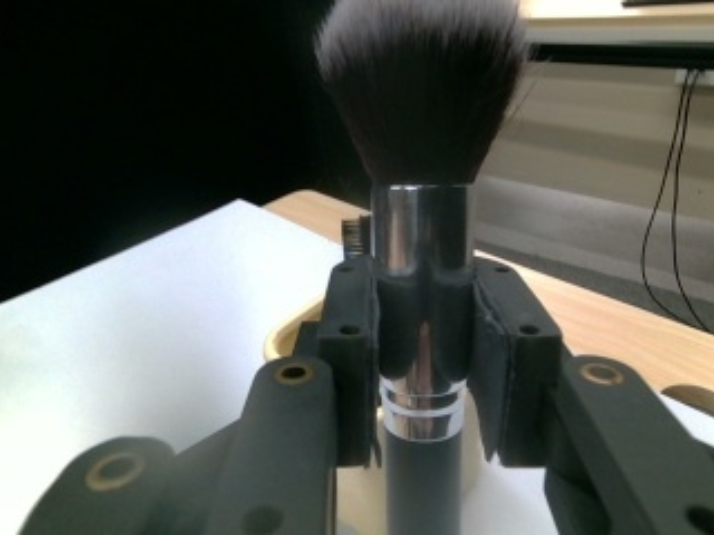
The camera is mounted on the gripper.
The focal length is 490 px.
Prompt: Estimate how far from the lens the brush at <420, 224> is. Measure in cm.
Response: 7.4 centimeters

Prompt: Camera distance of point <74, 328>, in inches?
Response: 17.8 inches

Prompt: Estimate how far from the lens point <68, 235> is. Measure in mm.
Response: 846 millimeters

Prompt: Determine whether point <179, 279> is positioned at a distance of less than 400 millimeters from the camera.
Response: no

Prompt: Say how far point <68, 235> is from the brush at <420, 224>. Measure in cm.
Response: 92.2 centimeters

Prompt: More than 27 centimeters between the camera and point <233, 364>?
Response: yes

